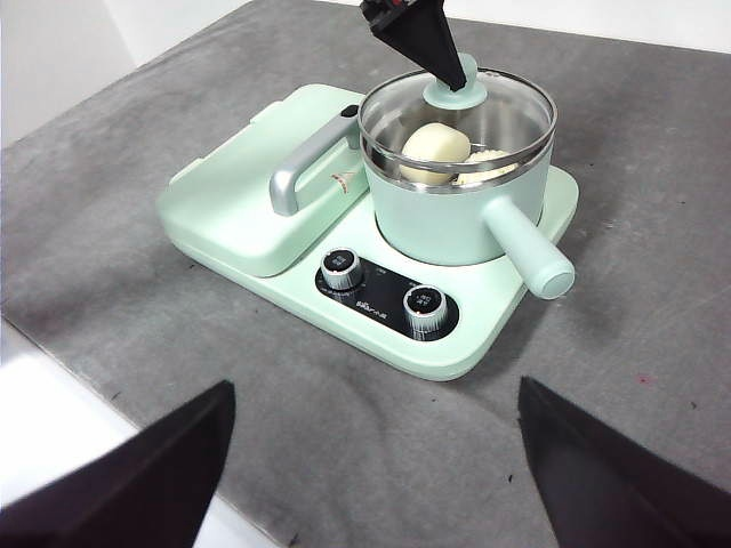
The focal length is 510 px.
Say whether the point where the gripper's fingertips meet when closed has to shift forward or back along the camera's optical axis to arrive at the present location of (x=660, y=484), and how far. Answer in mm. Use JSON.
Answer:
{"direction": "back", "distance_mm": 47}

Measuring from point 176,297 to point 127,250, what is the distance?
0.113m

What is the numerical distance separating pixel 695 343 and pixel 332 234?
12.47 inches

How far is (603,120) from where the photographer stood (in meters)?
0.621

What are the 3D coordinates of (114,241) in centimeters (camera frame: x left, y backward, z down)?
(30.8, -61.4, -3.7)

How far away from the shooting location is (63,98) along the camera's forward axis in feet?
4.842

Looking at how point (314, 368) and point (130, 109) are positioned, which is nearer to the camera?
point (314, 368)

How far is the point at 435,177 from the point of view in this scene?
381 millimetres

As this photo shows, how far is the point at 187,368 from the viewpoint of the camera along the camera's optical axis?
1.562 feet

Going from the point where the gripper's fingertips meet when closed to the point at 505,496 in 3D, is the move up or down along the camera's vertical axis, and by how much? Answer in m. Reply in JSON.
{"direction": "down", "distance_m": 0.126}

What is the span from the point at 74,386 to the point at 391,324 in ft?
1.013

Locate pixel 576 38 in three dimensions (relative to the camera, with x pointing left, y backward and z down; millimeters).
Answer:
(-296, -761, -345)

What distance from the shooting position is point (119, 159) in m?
0.733

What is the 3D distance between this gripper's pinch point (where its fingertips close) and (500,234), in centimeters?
27.8

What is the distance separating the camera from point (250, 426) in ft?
1.400

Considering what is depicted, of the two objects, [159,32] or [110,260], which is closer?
[110,260]

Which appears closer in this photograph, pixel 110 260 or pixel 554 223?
pixel 554 223

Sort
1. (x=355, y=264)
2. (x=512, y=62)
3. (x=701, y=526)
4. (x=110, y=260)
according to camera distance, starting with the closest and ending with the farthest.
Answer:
(x=701, y=526) < (x=355, y=264) < (x=110, y=260) < (x=512, y=62)

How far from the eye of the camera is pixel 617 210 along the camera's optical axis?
52.2cm

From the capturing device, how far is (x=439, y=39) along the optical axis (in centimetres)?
35.1

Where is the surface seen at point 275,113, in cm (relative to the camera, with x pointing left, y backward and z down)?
(11.1, -58.1, -17.9)

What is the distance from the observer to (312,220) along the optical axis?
1.524 ft

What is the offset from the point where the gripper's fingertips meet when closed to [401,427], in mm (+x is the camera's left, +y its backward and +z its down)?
(-20, -282, 93)

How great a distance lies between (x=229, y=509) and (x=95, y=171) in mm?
541

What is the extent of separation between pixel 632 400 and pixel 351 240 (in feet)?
0.865

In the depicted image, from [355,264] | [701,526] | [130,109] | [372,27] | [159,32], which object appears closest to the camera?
[701,526]

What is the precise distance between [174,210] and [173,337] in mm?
123
